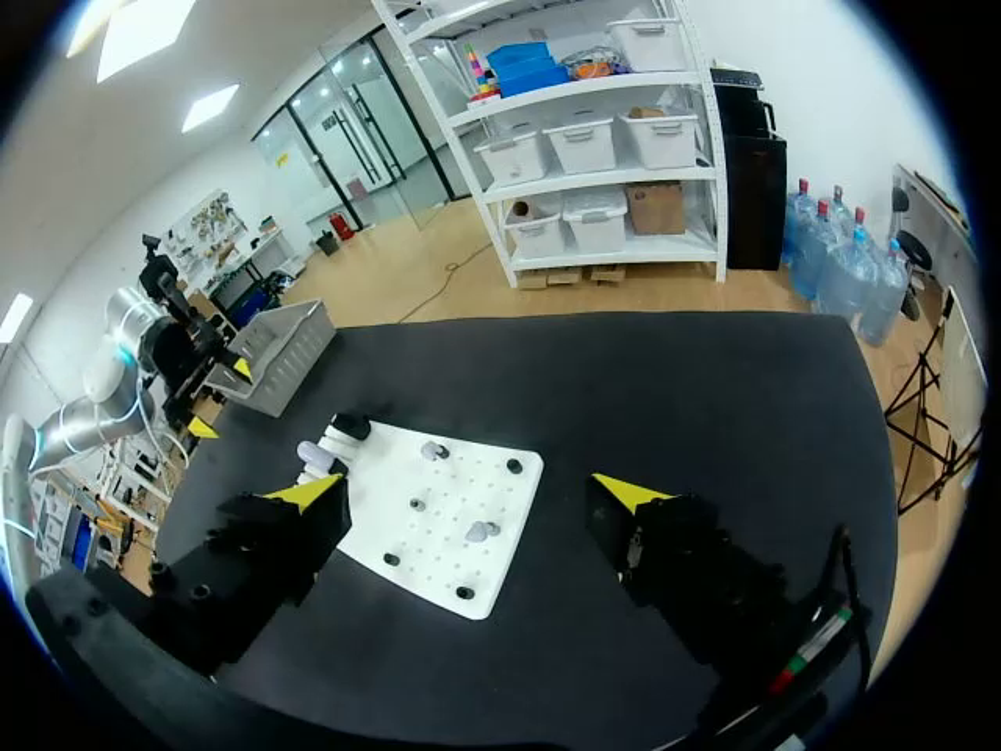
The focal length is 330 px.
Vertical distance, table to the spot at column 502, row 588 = 0.0 centimetres.
